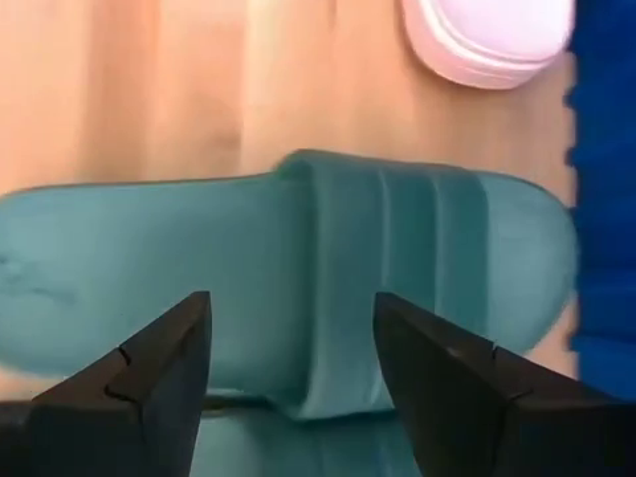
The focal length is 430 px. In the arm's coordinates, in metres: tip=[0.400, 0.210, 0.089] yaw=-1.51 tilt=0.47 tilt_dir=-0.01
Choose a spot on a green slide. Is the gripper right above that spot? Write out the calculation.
Green slide: at (322, 232)
Where the gripper would land: (287, 303)
Error right in the picture ≈ 0.011 m
Error up in the picture ≈ 0.024 m
Picture right, in the arm's axes = (cos(yaw), sin(yaw)) = (cos(-1.51), sin(-1.51)) = (0.061, -0.998)
Picture up, in the arm's axes = (-sin(yaw), cos(yaw)) = (0.998, 0.061)
Move = error right · picture right + error up · picture up = 0.011 · (0.061, -0.998) + 0.024 · (0.998, 0.061) = (0.025, -0.010) m
Goal = tip + move = (0.400, 0.210) + (0.025, -0.010) = (0.425, 0.200) m
Distance to move = √(0.025² + (-0.010)²) = 0.027 m
Lined up (within 0.02 m)? 0.027 ≥ 0.02, so no
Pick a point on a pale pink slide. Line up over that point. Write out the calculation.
Pale pink slide: at (486, 41)
Where the gripper would land: (287, 303)
Error right in the picture ≈ 0.088 m
Error up in the picture ≈ 0.112 m
Picture right, in the arm's axes = (cos(yaw), sin(yaw)) = (cos(-1.51), sin(-1.51)) = (0.061, -0.998)
Picture up, in the arm's axes = (-sin(yaw), cos(yaw)) = (0.998, 0.061)
Move = error right · picture right + error up · picture up = 0.088 · (0.061, -0.998) + 0.112 · (0.998, 0.061) = (0.117, -0.081) m
Goal = tip + move = (0.400, 0.210) + (0.117, -0.081) = (0.517, 0.129) m
Distance to move = √(0.117² + (-0.081)²) = 0.142 m
Lined up before the move (within 0.02 m)? 0.142 ≥ 0.02, so no
